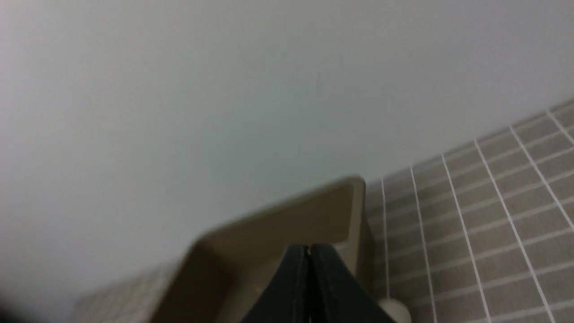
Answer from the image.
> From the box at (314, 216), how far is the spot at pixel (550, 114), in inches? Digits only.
12.9
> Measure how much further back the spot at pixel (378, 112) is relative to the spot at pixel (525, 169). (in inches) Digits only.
3.8
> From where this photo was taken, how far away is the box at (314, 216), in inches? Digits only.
21.9
